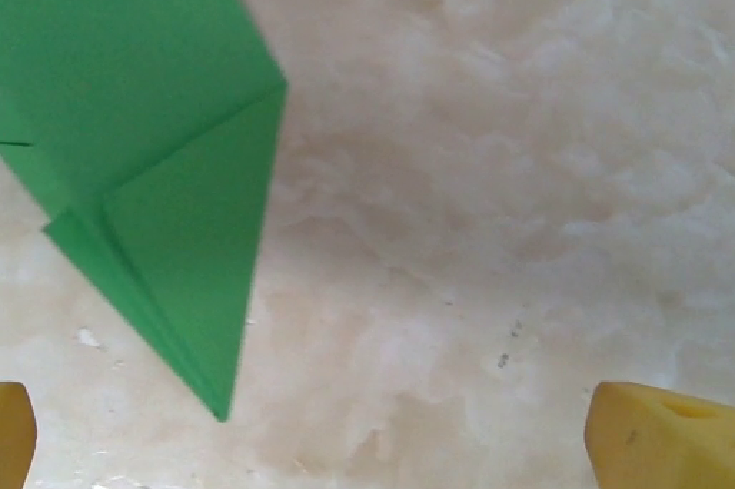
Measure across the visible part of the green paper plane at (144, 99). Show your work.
True span ≈ 10.6 cm
Edge pixels: (17, 174), (259, 32)
Span in the image = √((259 - 17)² + (174 - 32)²) = 281 px
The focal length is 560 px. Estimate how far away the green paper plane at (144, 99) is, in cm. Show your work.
Distance from the camera = focal length × true span / span in the image = 560 × 10.6 / 281 = 21.1 cm
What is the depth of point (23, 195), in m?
0.21
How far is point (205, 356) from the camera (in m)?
0.20
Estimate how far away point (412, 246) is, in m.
0.23
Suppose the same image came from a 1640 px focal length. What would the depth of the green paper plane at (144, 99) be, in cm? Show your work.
Distance from the camera = focal length × true span / span in the image = 1640 × 10.6 / 281 = 61.9 cm
